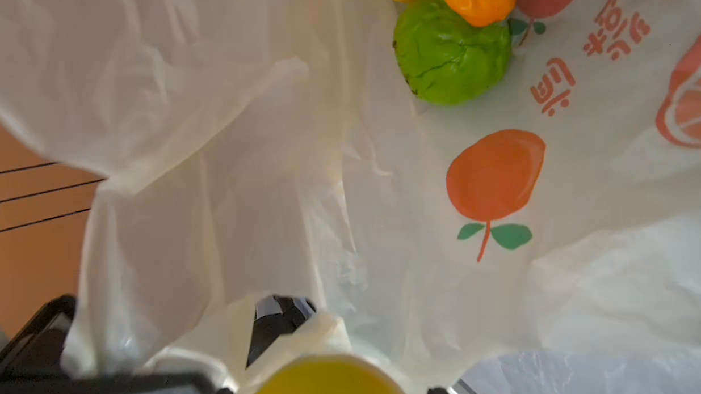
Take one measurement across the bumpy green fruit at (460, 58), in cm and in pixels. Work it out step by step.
Physical size ≈ 7.2 cm
Edges: (395, 28), (502, 78)
Size in pixels = √((502 − 395)² + (78 − 28)²) = 118 px
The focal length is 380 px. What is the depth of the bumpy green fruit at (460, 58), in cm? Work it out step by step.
Distance = focal length × physical size ÷ size in pixels = 380 × 7.2 ÷ 118 = 23.2 cm
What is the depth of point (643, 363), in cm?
23.3
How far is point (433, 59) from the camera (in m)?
0.23
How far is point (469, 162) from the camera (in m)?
0.24
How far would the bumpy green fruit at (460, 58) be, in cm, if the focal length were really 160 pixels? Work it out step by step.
Distance = focal length × physical size ÷ size in pixels = 160 × 7.2 ÷ 118 = 9.8 cm
